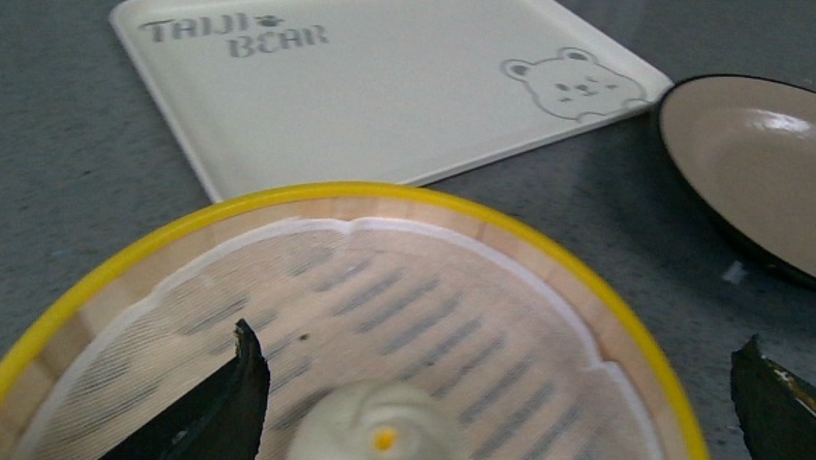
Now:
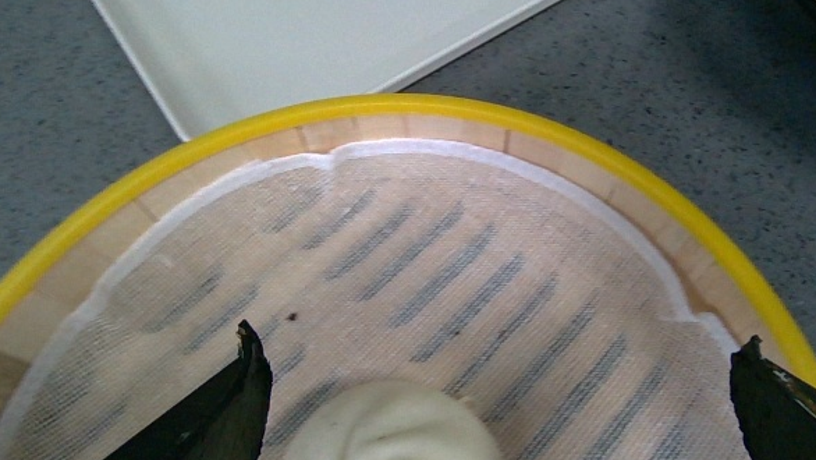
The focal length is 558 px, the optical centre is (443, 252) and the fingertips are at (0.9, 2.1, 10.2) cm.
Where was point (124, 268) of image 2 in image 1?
[178, 279]
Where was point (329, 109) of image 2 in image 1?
[359, 188]
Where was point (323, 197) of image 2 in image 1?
[334, 256]
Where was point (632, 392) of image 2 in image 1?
[556, 419]
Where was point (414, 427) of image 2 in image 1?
[409, 402]
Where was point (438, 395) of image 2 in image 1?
[422, 392]
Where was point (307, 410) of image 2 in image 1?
[308, 406]
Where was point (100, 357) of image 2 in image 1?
[143, 346]
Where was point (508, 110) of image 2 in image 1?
[485, 208]
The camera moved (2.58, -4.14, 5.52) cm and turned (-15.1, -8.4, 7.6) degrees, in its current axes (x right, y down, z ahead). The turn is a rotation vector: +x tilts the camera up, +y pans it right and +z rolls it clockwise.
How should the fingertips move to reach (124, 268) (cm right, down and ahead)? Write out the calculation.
Same point in image 1: (178, 279)
Lens distortion: small
Corrected for the turn = (178, 279) rotated by (15.1, 8.4, -7.6) degrees = (266, 161)
Disparity in x = 266 − 124 = 142 px
Pixels from centre = 266 − 443 = -177 px
Depth = (focal length × move right − pixels from centre × move ahead) / disparity = (558 × 2.58 − (-177) × 5.52) / 142 = (1439.64 − (-977.04)) / 142 = 2416.68 / 142 = 17.0 cm
Right of the camera = (x − centre x) × depth / focal length = (124 − 443) × 17.0 / 558 = -9.7 cm
Down from the camera = (y − centre y) × depth / focal length = (268 − 252) × 17.0 / 558 = 0.5 cm
From the fingertips = (right, down, depth) − fingertips = (-9.7, 0.5, 17.0) − (0.9, 2.1, 10.2) = (-10.6, -1.6, 6.8) cm
Between the fingers? no
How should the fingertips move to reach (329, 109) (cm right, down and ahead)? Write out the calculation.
Same point in image 1: (359, 188)
Lens distortion: small
Corrected for the turn = (359, 188) rotated by (15.1, 8.4, -7.6) degrees = (421, 40)
Disparity in x = 421 − 329 = 92 px
Pixels from centre = 421 − 443 = -22 px
Depth = (focal length × move right − pixels from centre × move ahead) / disparity = (558 × 2.58 − (-22) × 5.52) / 92 = (1439.64 − (-121.44)) / 92 = 1561.08 / 92 = 17.0 cm
Right of the camera = (x − centre x) × depth / focal length = (329 − 443) × 17.0 / 558 = -3.5 cm
Down from the camera = (y − centre y) × depth / focal length = (109 − 252) × 17.0 / 558 = -4.4 cm
From the fingertips = (right, down, depth) − fingertips = (-3.5, -4.4, 17.0) − (0.9, 2.1, 10.2) = (-4.4, -6.5, 6.8) cm
Between the fingers? no
